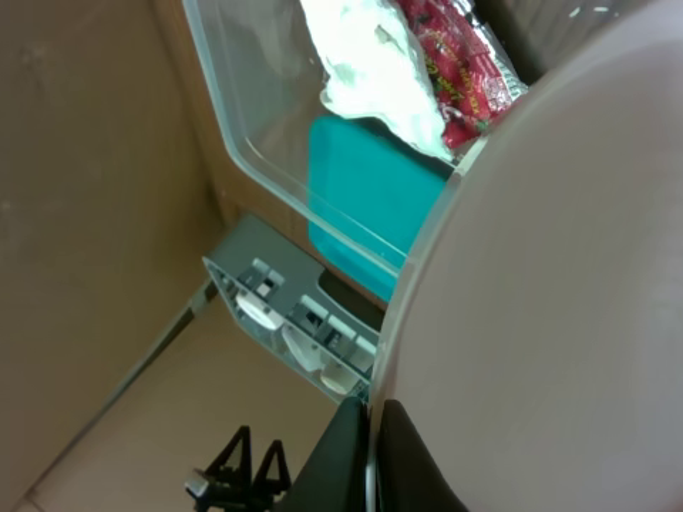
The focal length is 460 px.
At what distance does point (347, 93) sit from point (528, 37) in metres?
0.130

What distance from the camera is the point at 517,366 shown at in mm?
110

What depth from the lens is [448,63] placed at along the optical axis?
0.828 ft

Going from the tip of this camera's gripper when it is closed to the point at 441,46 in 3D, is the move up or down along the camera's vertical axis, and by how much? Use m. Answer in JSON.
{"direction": "up", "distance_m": 0.147}

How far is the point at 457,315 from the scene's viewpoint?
0.100 m

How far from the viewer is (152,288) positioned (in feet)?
2.728

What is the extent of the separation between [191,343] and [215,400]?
156mm

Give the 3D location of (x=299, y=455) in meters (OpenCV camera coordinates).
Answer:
(-0.098, 0.477, 1.106)

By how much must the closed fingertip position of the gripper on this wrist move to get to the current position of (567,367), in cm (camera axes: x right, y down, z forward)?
(5.3, -0.5, 2.2)

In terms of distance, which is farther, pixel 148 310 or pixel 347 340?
pixel 148 310

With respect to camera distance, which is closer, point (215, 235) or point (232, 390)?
point (215, 235)

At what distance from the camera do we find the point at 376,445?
0.082 metres

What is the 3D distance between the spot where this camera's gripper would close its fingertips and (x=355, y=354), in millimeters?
604

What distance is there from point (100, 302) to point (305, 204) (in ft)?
1.662

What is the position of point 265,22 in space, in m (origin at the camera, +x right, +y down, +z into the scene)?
(-0.045, -0.138, 0.274)

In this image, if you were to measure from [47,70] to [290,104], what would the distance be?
0.718 ft

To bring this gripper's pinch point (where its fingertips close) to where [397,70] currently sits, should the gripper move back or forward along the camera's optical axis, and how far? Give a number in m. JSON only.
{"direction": "forward", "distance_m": 0.168}

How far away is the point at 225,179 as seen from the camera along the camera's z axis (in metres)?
0.722

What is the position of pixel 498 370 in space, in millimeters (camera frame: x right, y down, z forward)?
(38, 27, 108)

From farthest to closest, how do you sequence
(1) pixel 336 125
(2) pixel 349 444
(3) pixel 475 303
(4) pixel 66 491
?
(4) pixel 66 491
(1) pixel 336 125
(3) pixel 475 303
(2) pixel 349 444

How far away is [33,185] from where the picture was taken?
46.7 centimetres

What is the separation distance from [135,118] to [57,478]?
0.883m

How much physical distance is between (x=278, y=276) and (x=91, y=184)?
28.3 cm

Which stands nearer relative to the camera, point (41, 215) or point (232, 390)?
point (41, 215)

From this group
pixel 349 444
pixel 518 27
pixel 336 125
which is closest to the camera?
pixel 349 444

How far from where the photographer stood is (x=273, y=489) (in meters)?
0.710

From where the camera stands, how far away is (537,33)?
227 millimetres
